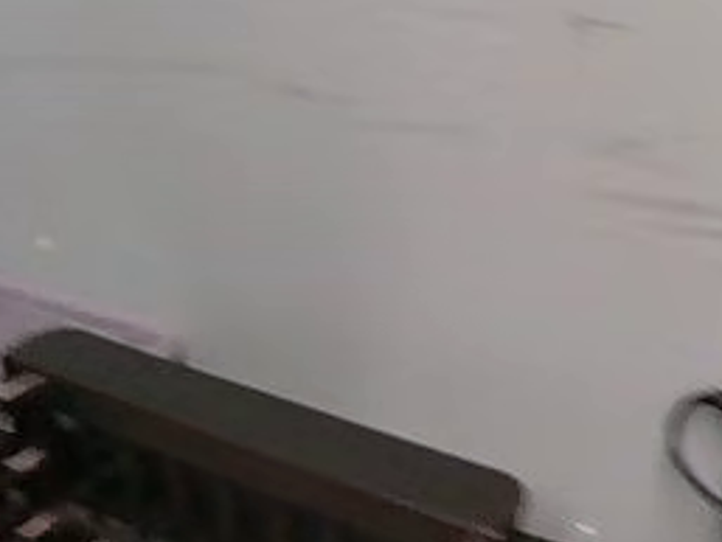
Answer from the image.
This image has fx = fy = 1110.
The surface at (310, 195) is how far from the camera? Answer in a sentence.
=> The surface at (310, 195) sits about 18.3in away.
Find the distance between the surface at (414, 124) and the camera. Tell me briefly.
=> Roughly 16.7in from the viewpoint.
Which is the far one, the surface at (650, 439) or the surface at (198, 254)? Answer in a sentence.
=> My answer is the surface at (198, 254).
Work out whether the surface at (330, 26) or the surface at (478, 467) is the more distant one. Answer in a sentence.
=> That would be the surface at (330, 26).
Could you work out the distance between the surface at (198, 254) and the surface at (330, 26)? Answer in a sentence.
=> That's roughly 5.3in.
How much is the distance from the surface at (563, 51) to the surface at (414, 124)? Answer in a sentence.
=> My estimate is 2.7in.
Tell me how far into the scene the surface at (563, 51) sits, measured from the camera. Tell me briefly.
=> Maybe 14.9in.
